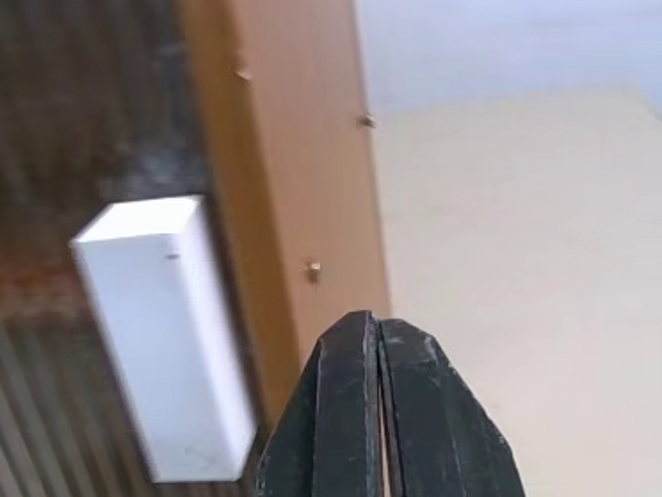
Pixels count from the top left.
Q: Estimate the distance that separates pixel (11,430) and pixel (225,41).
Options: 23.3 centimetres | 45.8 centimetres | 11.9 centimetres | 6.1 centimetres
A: 11.9 centimetres
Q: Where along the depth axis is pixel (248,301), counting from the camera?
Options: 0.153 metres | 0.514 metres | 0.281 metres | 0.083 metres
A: 0.153 metres
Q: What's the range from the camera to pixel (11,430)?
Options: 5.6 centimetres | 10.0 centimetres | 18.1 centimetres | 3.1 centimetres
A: 18.1 centimetres
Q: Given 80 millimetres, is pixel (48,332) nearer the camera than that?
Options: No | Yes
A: No
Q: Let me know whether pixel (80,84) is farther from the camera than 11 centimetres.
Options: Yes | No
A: Yes
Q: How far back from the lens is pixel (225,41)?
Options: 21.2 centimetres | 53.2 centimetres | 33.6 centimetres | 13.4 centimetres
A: 13.4 centimetres
